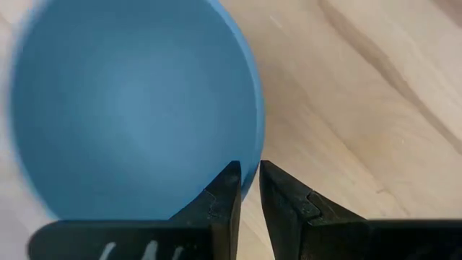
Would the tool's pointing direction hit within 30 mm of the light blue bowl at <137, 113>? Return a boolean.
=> False
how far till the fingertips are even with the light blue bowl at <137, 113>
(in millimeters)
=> 57 mm.
